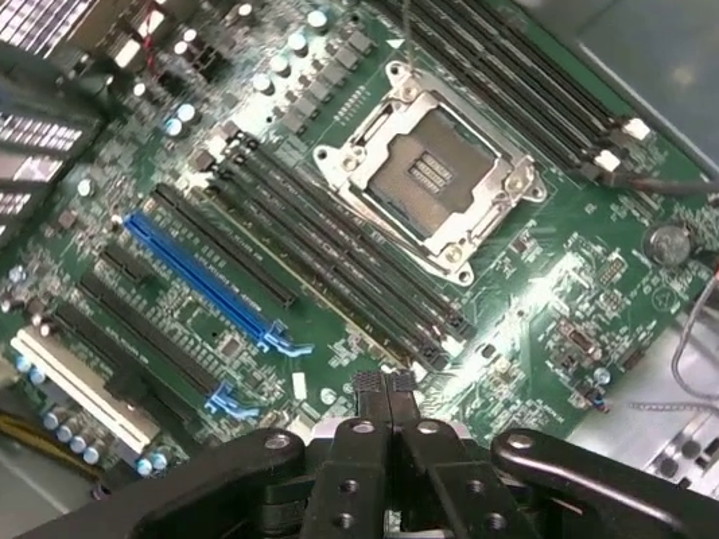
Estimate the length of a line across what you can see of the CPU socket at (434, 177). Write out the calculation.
Real span ≈ 8.4 cm
Opposite edges: (366, 118), (494, 229)
Apparent span = sqrt((494 - 366)^2 + (229 - 118)^2) = 169 px
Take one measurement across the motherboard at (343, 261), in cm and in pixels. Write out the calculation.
Real span ≈ 28.6 cm
Opposite edges: (129, 92), (563, 436)
Apparent span = sqrt((563 - 129)^2 + (436 - 92)^2) = 554 px
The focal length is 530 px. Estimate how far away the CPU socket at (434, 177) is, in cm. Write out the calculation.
Distance = focal length * real span / apparent span = 530 * 8.4 / 169 = 26.3 cm
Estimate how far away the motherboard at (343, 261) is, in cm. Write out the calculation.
Distance = focal length * real span / apparent span = 530 * 28.6 / 554 = 27.4 cm
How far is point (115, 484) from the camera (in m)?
0.262
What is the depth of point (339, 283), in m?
0.272
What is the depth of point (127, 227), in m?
0.266
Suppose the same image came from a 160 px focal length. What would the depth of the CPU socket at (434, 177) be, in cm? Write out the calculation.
Distance = focal length * real span / apparent span = 160 * 8.4 / 169 = 8.0 cm
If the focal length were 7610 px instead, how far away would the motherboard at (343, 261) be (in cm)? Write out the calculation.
Distance = focal length * real span / apparent span = 7610 * 28.6 / 554 = 392.9 cm
